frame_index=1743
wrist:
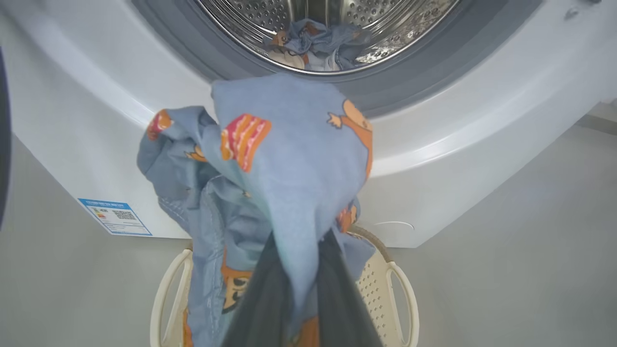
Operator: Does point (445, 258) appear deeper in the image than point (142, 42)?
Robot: Yes
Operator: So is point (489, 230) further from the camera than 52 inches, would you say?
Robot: No
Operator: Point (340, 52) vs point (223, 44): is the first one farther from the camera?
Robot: Yes
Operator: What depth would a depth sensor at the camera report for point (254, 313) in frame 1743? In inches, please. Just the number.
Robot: 2.1
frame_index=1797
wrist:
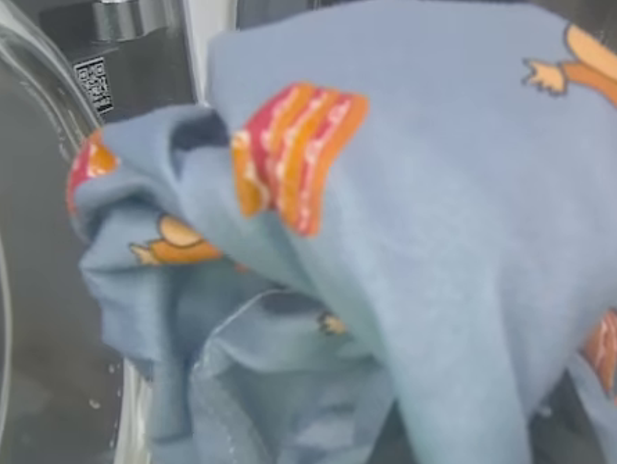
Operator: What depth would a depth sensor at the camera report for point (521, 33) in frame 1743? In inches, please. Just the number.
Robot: 7.5
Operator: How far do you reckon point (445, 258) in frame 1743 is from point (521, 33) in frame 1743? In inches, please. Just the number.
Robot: 18.1
